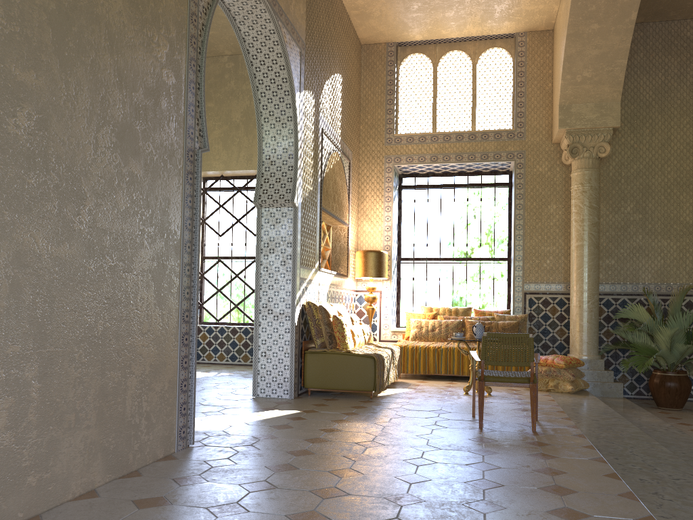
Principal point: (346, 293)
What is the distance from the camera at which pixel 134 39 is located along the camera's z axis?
5.17 metres

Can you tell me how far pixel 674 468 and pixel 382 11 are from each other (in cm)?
1100

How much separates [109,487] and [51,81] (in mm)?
3083

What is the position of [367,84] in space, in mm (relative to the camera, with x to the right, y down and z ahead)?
(522, -5119, 14671)

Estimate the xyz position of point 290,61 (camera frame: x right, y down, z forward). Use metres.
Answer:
(-0.87, -3.62, 9.35)

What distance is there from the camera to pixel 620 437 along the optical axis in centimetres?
719

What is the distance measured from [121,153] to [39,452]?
2.44 m

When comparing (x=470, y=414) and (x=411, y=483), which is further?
(x=470, y=414)

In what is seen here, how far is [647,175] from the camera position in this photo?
13224 millimetres

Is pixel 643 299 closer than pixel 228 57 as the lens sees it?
Yes

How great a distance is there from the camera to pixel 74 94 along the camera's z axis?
442cm

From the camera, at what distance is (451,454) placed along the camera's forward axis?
20.1ft

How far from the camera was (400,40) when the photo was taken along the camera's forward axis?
47.5 ft

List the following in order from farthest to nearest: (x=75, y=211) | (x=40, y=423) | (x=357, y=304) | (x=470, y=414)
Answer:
1. (x=357, y=304)
2. (x=470, y=414)
3. (x=75, y=211)
4. (x=40, y=423)

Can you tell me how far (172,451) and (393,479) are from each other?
2251mm

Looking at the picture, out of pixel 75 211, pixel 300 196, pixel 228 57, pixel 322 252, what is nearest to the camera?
pixel 75 211

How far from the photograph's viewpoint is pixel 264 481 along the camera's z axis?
5.05 metres

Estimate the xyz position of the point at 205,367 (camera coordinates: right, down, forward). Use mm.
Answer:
(-3380, 1784, 14352)

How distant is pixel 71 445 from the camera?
4443 millimetres

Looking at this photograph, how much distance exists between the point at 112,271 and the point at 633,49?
13.0 meters

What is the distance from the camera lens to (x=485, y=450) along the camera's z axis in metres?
6.33

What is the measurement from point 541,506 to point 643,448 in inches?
108

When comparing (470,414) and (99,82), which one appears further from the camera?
(470,414)
